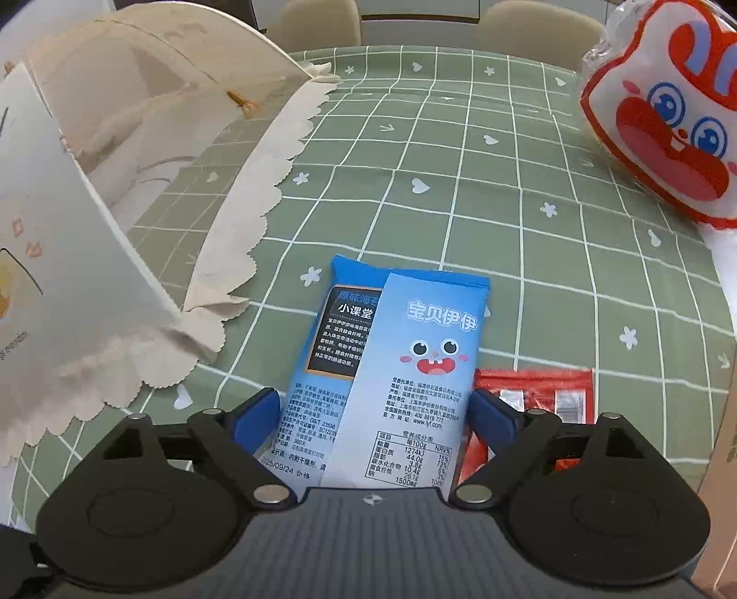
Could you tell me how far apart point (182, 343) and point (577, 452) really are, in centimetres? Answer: Around 20.7 cm
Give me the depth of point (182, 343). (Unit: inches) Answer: Around 7.4 in
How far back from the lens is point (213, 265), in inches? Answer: Around 8.4 in
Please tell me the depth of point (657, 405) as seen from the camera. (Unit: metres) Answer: Around 0.140 m
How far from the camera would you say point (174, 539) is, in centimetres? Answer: Around 3.9 cm
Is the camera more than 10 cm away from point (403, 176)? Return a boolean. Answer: True
